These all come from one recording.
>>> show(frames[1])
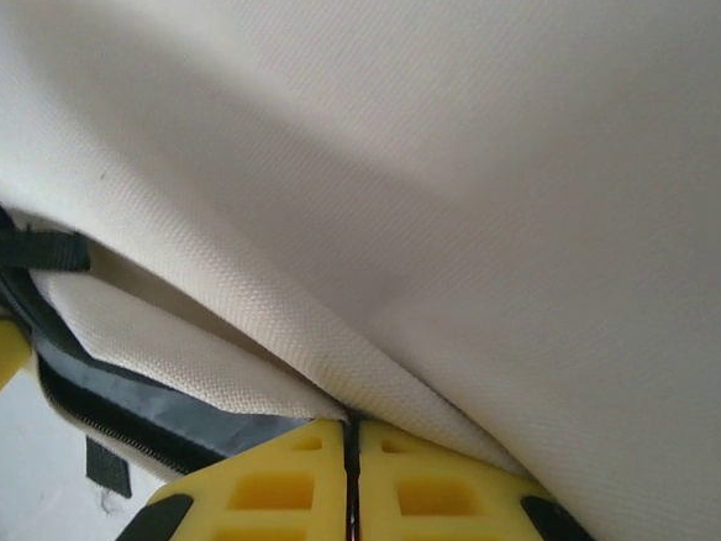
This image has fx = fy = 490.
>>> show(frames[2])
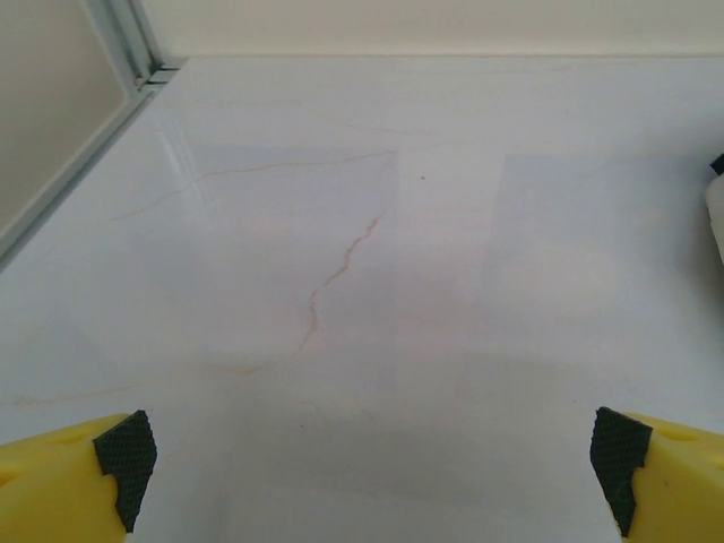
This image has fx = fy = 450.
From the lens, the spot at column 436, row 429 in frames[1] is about 0.08 m away.
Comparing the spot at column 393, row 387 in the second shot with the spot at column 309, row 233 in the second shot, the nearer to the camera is the spot at column 393, row 387 in the second shot.
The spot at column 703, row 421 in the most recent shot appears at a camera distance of 0.17 m.
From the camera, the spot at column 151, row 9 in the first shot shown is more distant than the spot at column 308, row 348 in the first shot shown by 0.03 m.
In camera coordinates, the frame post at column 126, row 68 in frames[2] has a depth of 0.43 m.
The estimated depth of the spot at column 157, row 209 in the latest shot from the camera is 0.28 m.
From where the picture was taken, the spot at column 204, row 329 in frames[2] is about 0.22 m away.
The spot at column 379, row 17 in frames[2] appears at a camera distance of 0.42 m.
